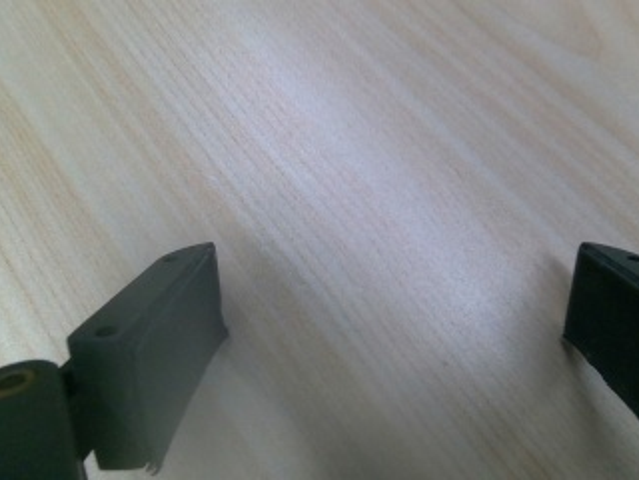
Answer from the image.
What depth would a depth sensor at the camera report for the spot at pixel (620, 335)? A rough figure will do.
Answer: 71 millimetres.
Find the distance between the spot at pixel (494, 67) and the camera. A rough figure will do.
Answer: 114 millimetres.
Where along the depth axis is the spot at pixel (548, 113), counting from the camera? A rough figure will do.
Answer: 110 millimetres.
